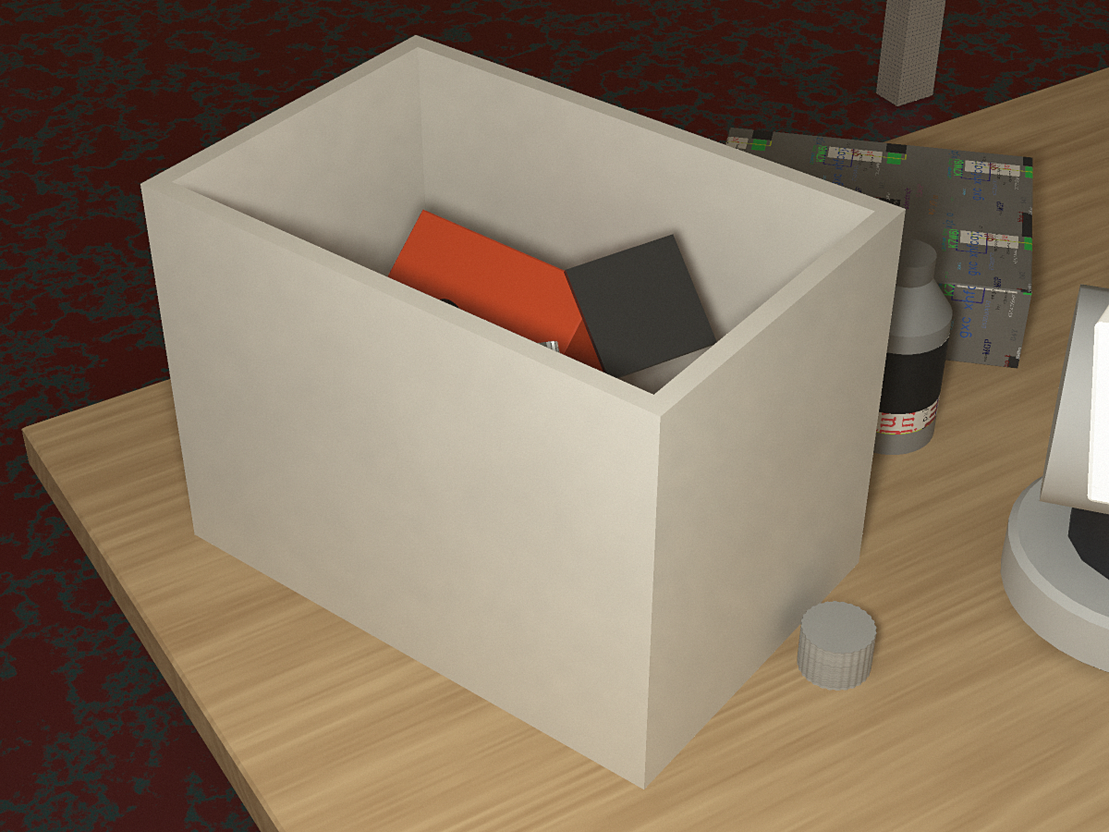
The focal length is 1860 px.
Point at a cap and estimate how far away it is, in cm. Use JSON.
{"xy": [836, 645], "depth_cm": 91.3}
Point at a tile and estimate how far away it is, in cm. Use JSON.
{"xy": [639, 307], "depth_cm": 88.0}
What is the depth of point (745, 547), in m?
0.863
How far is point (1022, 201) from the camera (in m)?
1.189
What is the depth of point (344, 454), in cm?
89.1
